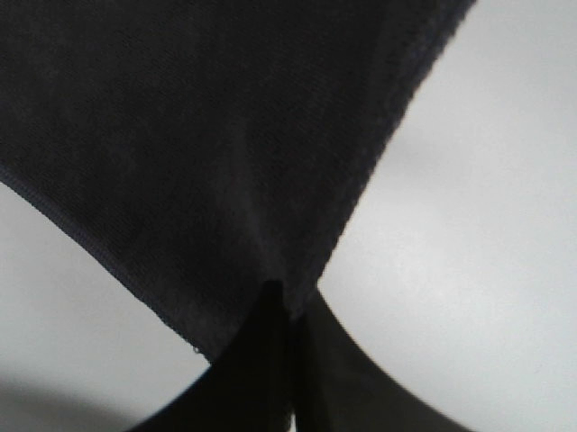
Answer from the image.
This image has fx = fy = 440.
- Give me the range from the camera to the surface at (15,346).
(A) 11.1 cm (B) 22.9 cm
- B
- Depth ordering question: the surface at (352,406) in front of the surface at (542,279) relative to the camera?
(A) No (B) Yes
- B
- How far into the scene is the surface at (28,325), counting from the camera?
(A) 49.7 cm (B) 22.7 cm
- B
- Work out how far the surface at (563,23) is from the camera's viewpoint.
(A) 20.7 cm (B) 11.6 cm
- A
- In this image, is the surface at (489,251) over 10 cm away from the camera?
(A) Yes (B) No
- A
